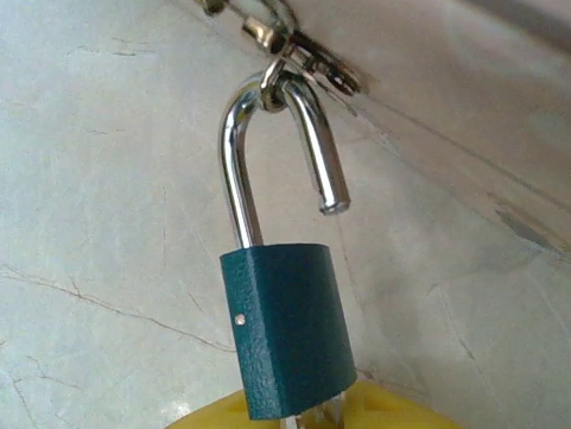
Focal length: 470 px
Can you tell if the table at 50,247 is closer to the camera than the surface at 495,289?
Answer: No.
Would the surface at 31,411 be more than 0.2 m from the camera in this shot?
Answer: No.
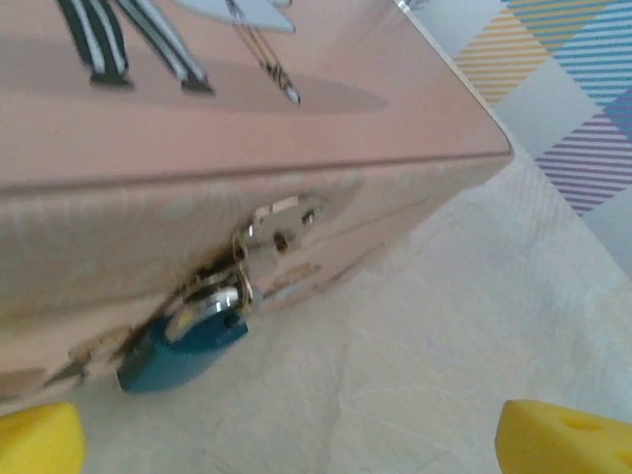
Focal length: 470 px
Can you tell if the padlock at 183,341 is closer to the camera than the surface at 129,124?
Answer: No.
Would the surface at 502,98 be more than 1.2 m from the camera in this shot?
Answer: No.
